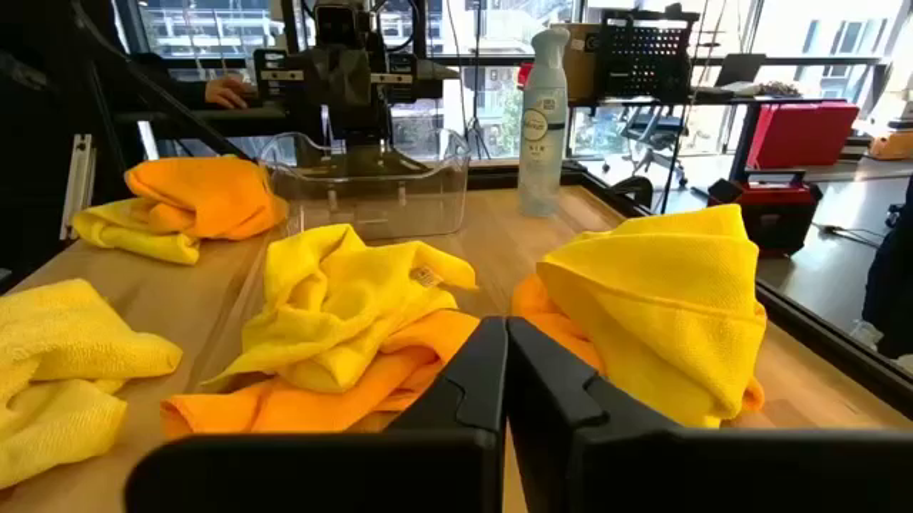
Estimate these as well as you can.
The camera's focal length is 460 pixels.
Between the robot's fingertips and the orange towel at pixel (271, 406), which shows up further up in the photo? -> The robot's fingertips are further up in the photo.
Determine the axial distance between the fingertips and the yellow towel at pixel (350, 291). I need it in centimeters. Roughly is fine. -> About 23 centimeters along the axis.
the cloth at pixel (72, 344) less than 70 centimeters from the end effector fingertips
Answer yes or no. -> yes
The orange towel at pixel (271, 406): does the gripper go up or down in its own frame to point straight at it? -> It's down.
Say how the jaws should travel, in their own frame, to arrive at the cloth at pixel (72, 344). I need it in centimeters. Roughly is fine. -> Using the gripper's own axes, the move from the fingertips to the cloth at pixel (72, 344) is 28 centimeters to the left, 11 centimeters down and 17 centimeters forward.
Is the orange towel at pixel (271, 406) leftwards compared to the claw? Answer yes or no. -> yes
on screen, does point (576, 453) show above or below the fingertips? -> In the 2D image, point (576, 453) is below the fingertips.
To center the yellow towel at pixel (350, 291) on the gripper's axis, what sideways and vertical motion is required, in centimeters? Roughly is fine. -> It's 10 centimeters to the left and 9 centimeters down.
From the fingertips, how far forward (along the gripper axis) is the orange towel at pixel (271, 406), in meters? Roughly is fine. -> 0.15 meters in the pointing direction.
